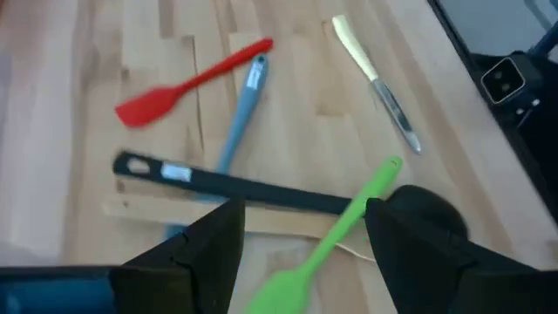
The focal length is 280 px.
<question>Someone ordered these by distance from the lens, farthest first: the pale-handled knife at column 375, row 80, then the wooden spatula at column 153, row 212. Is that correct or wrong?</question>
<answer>correct</answer>
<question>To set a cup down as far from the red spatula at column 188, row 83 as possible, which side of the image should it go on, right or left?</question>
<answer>right</answer>
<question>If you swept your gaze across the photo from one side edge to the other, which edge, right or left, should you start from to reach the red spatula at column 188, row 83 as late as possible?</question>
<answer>right</answer>
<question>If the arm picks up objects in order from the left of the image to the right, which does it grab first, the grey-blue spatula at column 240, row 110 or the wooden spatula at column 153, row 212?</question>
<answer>the wooden spatula</answer>
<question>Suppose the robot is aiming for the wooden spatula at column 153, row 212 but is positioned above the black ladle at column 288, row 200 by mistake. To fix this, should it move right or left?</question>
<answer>left</answer>
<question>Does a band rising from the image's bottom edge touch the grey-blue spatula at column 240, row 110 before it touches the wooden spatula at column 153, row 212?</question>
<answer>no</answer>
